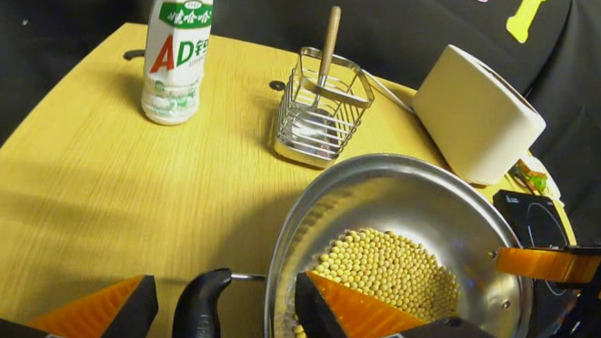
**Question:** Please compare the steel pot at x=417, y=196 and the wooden-handled utensil at x=330, y=46 and say which is nearer to the camera.
**Answer:** The steel pot

**Question:** Range to the white bottle at x=179, y=39?
**Answer:** 211 mm

**Question:** Measure how much further back the spot at pixel x=451, y=81 is relative to the spot at pixel x=329, y=118.
**Answer:** 161 mm

**Question:** Estimate how far from the lens the spot at pixel x=315, y=72 is.
**Answer:** 335 mm

